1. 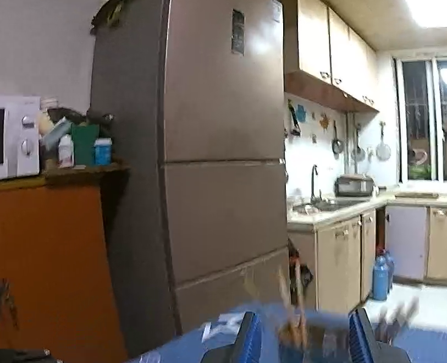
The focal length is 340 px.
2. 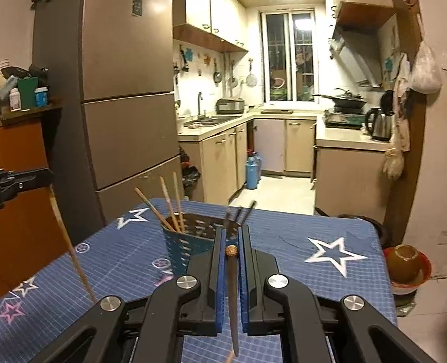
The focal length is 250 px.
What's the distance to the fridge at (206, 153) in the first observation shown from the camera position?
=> 1.04 m
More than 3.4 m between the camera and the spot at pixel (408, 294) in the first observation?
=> no
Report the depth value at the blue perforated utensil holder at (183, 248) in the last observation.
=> 0.42 m
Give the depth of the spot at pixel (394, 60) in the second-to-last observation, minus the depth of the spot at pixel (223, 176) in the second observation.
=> 0.86 m
